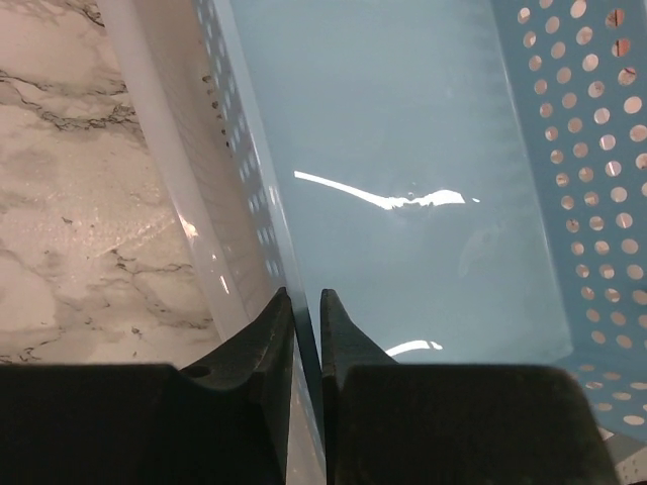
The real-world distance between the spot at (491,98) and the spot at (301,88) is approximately 12.9cm.
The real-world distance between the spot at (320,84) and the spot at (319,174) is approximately 4.9cm.
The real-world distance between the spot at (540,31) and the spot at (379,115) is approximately 11.5cm.
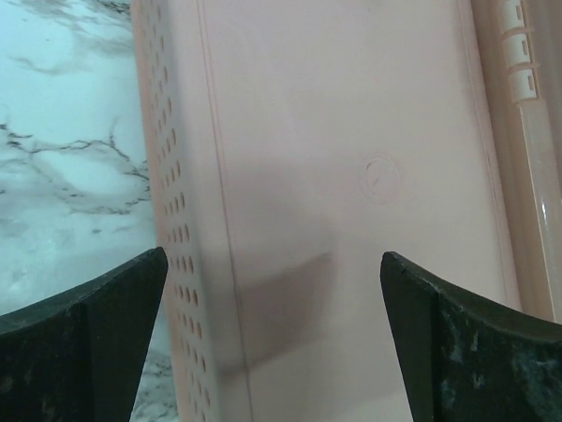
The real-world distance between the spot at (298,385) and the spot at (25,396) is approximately 10.4cm.
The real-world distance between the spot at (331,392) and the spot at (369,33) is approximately 17.4cm.
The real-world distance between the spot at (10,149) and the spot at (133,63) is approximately 8.5cm.
